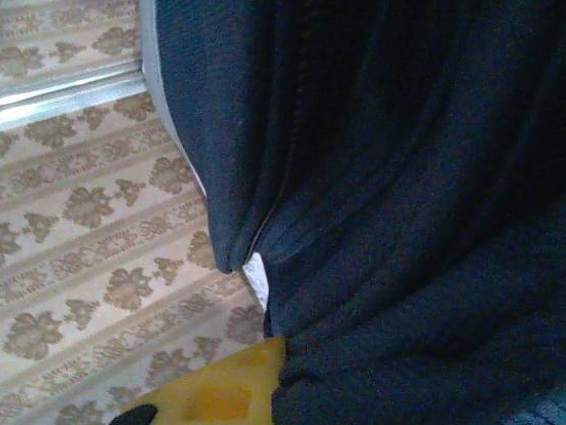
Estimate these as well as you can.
From the camera, how far is the point at (267, 385)?
(a) 14 cm (b) 7 cm

(b) 7 cm

What's the z-distance of the point at (84, 338) from the camera?
(a) 34 cm (b) 59 cm

(b) 59 cm

The point at (24, 280) — depth?
(a) 58 cm (b) 101 cm

(a) 58 cm

Compared with the point at (221, 401), is the point at (118, 216) farther from the camera?
(a) No (b) Yes

(b) Yes

Give me the range from the camera to the point at (27, 132).
(a) 35 cm (b) 62 cm

(b) 62 cm

Report the depth value at the point at (78, 267).
(a) 216 cm (b) 407 cm (c) 61 cm (d) 115 cm

(c) 61 cm

